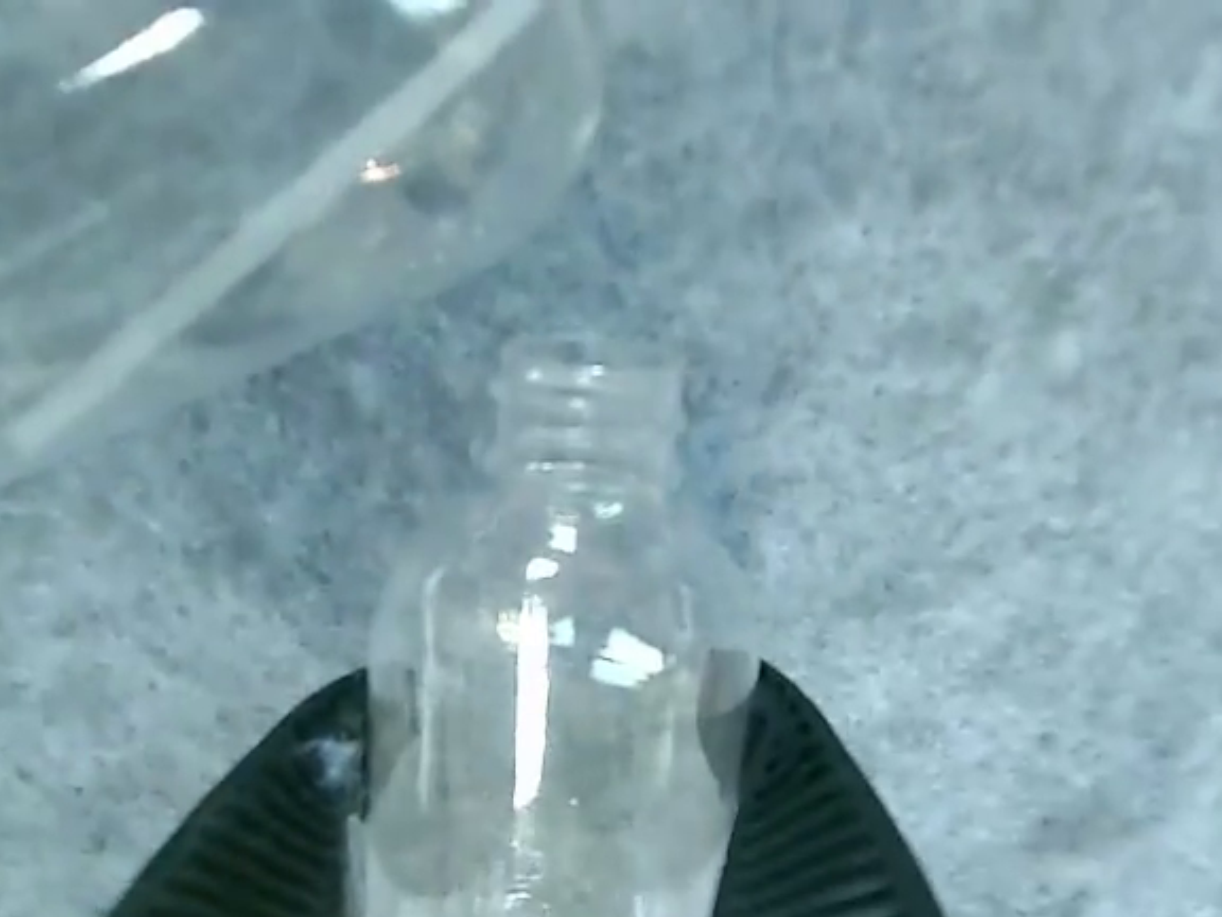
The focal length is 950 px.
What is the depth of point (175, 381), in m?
0.112
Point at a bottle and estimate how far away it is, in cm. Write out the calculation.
Location: (563, 669)
Edges: (370, 676), (751, 687)
Apparent span = sqrt((751 - 370)^2 + (687 - 676)^2) = 381 px
Actual span: about 4.6 cm
Depth = focal length * actual span / apparent span = 950 * 4.6 / 381 = 11.5 cm
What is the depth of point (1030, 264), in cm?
10.3
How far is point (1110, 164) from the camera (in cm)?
9.9
